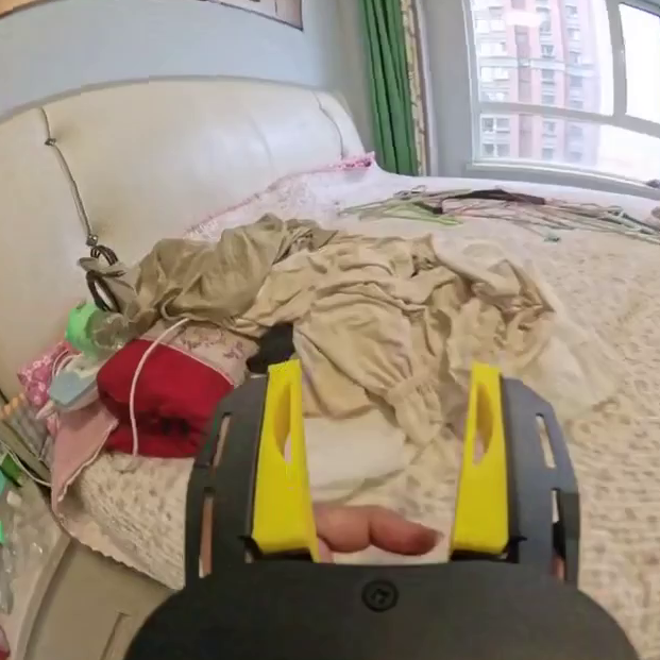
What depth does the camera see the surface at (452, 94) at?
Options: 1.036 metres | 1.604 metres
1.604 metres
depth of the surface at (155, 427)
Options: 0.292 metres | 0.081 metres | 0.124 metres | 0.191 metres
0.292 metres
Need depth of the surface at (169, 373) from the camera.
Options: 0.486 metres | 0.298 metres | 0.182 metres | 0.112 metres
0.298 metres
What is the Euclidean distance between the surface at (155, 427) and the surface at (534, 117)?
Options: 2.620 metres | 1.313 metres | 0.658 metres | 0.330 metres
2.620 metres
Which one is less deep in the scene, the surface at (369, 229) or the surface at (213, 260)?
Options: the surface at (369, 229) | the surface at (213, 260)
the surface at (213, 260)
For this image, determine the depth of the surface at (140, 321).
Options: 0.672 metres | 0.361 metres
0.361 metres
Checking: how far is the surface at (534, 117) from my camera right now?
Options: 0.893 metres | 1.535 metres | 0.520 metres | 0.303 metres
1.535 metres
